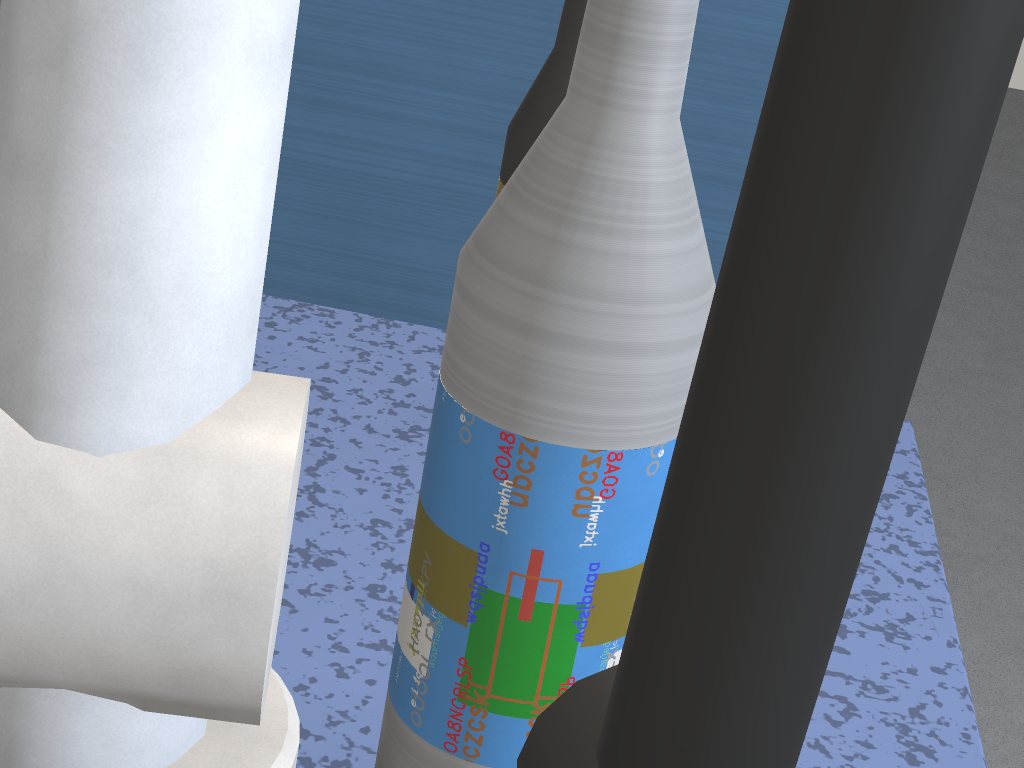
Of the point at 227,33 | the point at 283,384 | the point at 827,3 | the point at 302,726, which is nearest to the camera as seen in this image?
the point at 827,3

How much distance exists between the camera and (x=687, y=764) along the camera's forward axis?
0.42 metres

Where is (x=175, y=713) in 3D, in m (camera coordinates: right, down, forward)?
(-0.095, 0.093, 0.525)

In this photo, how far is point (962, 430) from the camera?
2.88 metres

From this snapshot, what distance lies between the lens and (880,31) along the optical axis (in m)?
0.35

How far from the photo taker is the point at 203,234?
19.08 inches

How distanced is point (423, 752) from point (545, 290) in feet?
0.52

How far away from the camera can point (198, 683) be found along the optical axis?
50.4 cm

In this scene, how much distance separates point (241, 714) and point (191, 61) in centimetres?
18.2

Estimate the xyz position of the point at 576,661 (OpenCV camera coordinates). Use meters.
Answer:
(0.019, 0.082, 0.546)

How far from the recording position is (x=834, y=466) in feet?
1.28

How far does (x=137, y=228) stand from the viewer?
0.48m

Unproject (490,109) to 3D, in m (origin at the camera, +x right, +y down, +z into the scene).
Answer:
(-0.013, -0.171, 1.154)

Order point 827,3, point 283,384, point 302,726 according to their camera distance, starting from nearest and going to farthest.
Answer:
1. point 827,3
2. point 283,384
3. point 302,726

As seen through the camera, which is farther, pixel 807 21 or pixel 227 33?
pixel 227 33

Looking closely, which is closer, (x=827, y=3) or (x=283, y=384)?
(x=827, y=3)

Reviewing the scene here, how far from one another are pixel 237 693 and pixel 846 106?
24.4cm

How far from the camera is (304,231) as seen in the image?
1.20 meters

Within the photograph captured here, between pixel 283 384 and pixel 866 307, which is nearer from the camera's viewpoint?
pixel 866 307

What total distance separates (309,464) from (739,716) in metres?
0.41

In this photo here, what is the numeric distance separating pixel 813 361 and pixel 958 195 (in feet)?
0.14

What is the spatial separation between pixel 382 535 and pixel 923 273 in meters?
0.41

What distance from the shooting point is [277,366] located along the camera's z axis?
2.904ft
